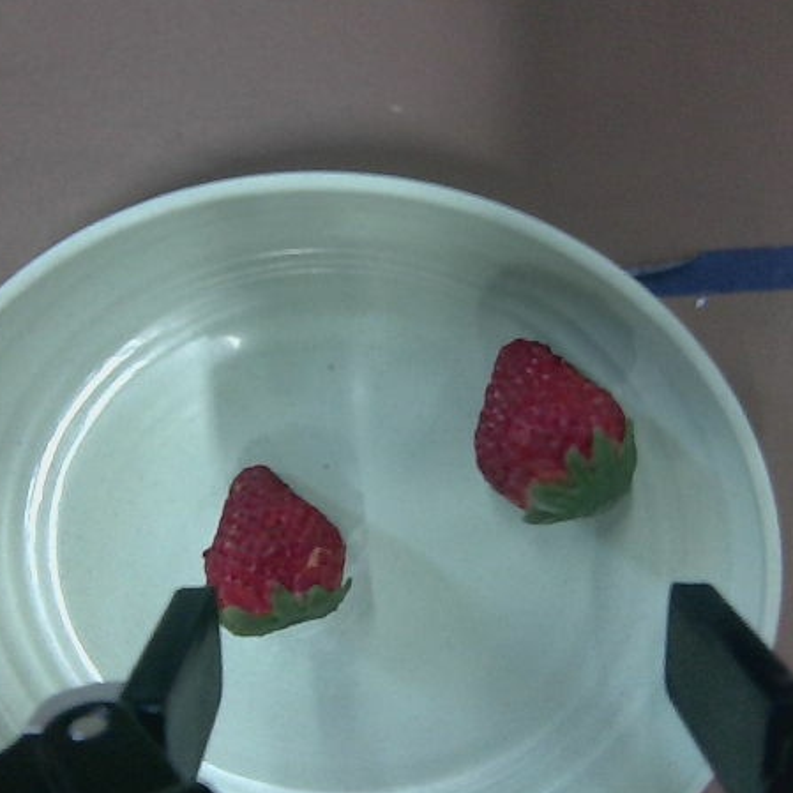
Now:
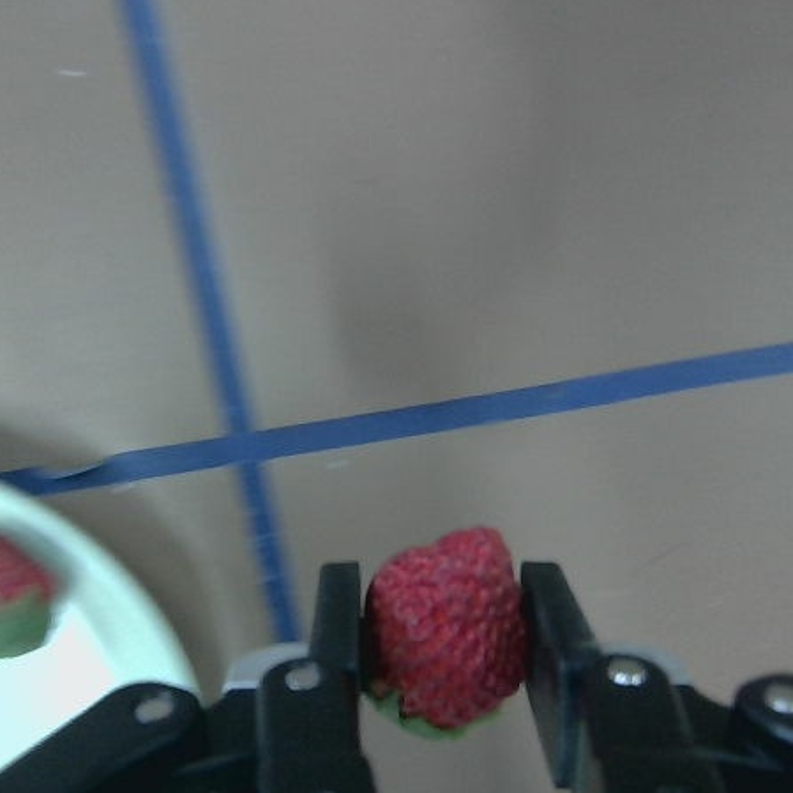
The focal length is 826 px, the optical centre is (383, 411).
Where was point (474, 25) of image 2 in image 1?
out of view
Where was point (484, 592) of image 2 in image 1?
moved
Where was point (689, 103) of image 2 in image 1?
out of view
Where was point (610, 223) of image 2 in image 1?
out of view
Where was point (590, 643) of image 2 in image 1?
on the gripper
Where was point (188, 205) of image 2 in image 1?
out of view
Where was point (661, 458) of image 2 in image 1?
out of view
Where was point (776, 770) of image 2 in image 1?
on the gripper
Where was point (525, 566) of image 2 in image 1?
on the gripper
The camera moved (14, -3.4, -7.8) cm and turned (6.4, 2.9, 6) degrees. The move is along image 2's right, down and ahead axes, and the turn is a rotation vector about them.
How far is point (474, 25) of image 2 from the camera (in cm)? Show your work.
In image 1: out of view, so can't triangulate
Estimated depth: about 23.7 cm
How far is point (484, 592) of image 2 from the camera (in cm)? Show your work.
In image 1: it moved, so can't triangulate
Estimated depth: about 13.9 cm
